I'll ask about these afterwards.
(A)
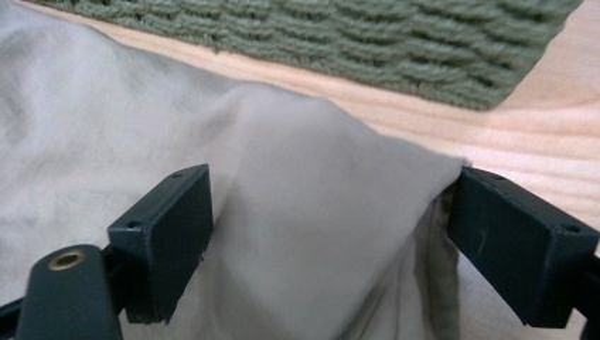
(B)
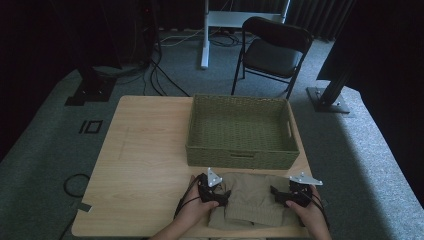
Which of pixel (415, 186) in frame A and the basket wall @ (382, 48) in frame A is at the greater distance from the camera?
the basket wall @ (382, 48) in frame A
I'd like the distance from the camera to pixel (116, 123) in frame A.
111 millimetres
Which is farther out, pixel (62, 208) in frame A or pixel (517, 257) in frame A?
pixel (62, 208) in frame A
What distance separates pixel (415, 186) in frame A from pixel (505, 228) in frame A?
27 millimetres
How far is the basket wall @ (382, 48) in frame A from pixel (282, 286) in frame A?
96 millimetres
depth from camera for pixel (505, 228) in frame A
72 millimetres
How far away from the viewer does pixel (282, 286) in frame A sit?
84 millimetres
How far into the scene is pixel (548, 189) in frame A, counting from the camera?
113 millimetres
